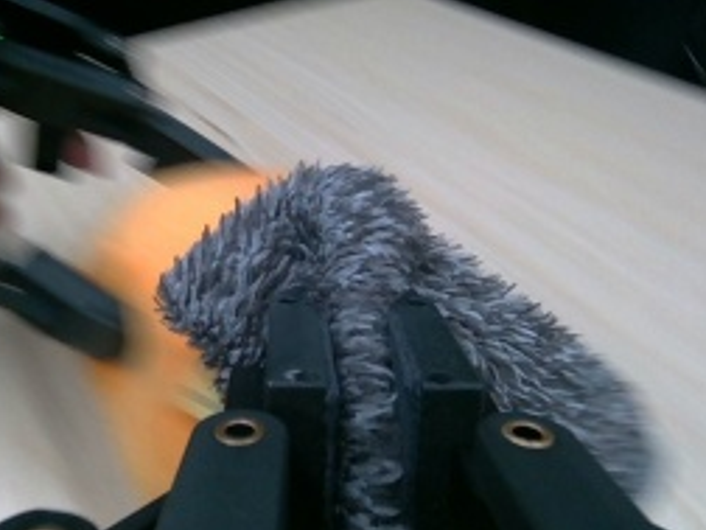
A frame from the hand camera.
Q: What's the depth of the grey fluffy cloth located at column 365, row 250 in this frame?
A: 4.2 inches.
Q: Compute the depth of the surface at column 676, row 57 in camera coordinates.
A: 57.0 inches.
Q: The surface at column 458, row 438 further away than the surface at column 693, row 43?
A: No.
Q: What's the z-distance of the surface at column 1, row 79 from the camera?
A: 6.8 inches.
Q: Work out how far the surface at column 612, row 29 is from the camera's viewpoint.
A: 58.5 inches.
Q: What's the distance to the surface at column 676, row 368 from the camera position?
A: 11.0 inches.
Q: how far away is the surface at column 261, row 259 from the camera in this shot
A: 4.2 inches.
